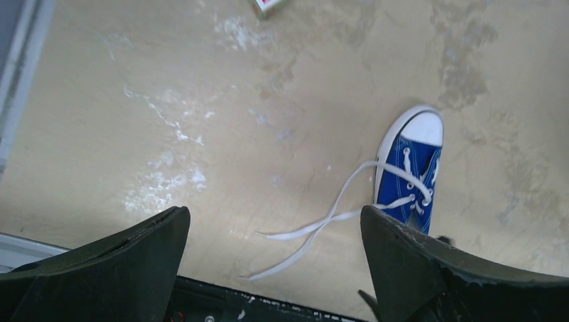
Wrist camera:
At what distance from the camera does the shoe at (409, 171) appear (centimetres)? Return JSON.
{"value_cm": 42}
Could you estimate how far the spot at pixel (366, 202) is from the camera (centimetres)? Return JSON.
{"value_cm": 46}
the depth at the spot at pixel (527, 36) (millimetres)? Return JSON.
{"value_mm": 472}
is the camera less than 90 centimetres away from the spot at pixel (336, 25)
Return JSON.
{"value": true}
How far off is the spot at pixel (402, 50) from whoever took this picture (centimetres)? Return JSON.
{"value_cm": 44}
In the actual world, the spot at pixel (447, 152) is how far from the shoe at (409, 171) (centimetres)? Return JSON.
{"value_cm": 11}
